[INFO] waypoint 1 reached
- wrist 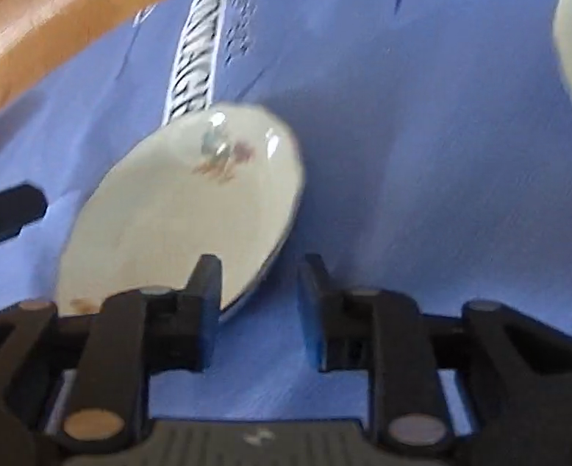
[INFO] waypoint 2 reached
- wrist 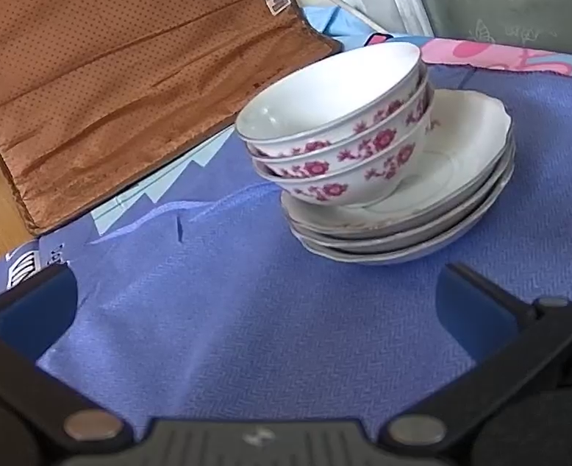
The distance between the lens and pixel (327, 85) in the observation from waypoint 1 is 23.1 centimeters.
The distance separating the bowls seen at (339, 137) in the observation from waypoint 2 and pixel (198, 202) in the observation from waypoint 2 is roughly 18.4 centimeters.
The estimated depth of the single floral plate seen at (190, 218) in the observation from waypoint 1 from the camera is 19.9 centimeters.
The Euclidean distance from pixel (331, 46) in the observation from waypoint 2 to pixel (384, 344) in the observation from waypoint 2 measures 43.4 centimeters.
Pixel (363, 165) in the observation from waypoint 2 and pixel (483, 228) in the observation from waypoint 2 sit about 6.5 centimeters from each other.
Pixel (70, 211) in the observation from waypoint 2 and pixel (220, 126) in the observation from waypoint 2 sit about 16.7 centimeters from each other.
